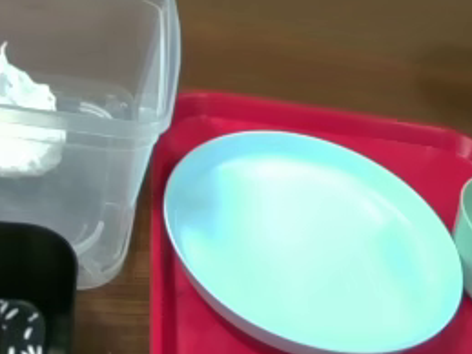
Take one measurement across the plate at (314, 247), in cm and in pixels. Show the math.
Actual size: about 18.2 cm
Edge pixels: (170, 177), (450, 317)
Apparent size = sqrt((450 - 170)^2 + (317 - 177)^2) = 313 px
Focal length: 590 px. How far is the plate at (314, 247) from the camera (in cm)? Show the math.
Distance from the camera = focal length * actual size / apparent size = 590 * 18.2 / 313 = 34.3 cm
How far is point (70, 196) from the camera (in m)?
0.267
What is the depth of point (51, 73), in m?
0.423
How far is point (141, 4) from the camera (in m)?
0.394
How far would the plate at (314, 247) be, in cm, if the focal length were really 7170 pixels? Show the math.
Distance from the camera = focal length * actual size / apparent size = 7170 * 18.2 / 313 = 416.9 cm
